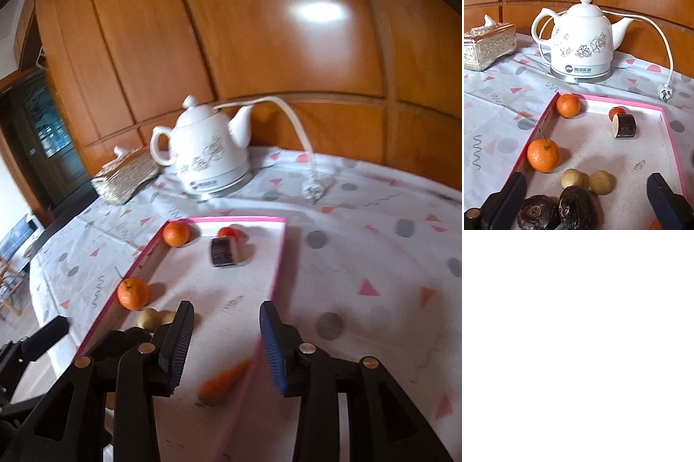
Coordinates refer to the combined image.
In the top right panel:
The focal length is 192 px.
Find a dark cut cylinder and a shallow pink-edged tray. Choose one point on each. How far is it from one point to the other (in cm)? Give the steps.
Dark cut cylinder: at (624, 126), depth ≈ 26.3 cm
Shallow pink-edged tray: at (644, 149), depth ≈ 26.9 cm
Offset in the image plane ≈ 4.8 cm
Depth offset = 26.9 − 26.3 = 0.6 cm
Total distance = √(offset in the image plane² + depth offset²) = √(4.8² + 0.6²) = 4.8 cm
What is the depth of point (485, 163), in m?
0.225
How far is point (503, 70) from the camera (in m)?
0.450
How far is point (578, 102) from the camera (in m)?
0.303
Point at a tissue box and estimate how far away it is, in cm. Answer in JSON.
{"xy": [484, 46], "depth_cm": 42.5}
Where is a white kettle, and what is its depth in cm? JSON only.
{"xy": [583, 41], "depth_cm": 36.5}
